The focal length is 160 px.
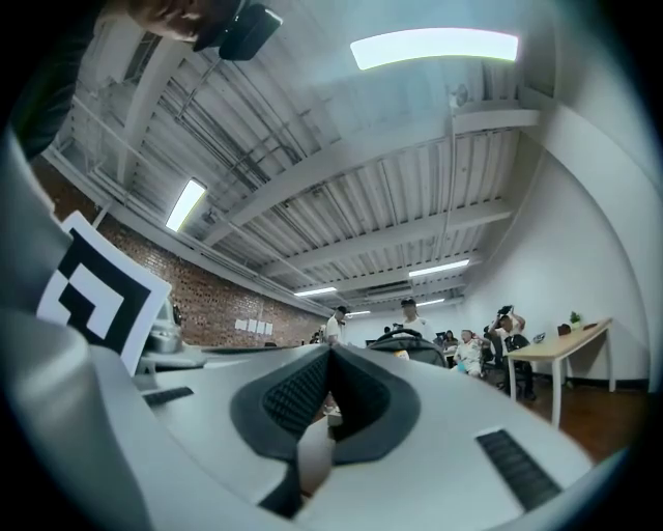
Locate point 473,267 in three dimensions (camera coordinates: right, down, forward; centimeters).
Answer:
(361.9, 13.7, 308.9)

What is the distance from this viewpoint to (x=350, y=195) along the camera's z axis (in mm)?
1929

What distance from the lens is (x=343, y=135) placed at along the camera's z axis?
1284 mm

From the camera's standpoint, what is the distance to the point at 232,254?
311.8 centimetres

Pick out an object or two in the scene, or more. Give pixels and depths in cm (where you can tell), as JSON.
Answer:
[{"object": "light desk", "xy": [565, 341]}, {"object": "bag", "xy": [414, 347], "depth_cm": 39.0}]

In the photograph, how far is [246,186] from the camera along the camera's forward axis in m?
1.759

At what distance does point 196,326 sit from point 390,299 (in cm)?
460.2

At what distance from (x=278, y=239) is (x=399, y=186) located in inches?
83.27

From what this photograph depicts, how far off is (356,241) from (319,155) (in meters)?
1.524

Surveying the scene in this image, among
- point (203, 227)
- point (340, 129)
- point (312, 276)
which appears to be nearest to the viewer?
point (340, 129)

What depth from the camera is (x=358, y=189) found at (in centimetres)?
184.3

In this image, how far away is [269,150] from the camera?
1403mm

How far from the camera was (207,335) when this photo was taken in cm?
237.7

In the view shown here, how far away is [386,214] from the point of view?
2.186 meters

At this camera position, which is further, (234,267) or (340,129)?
(234,267)

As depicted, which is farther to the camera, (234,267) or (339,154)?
(234,267)

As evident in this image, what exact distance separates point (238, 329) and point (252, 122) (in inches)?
142.43

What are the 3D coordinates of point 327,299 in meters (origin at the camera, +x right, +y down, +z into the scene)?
(-0.032, 1.132, 4.632)
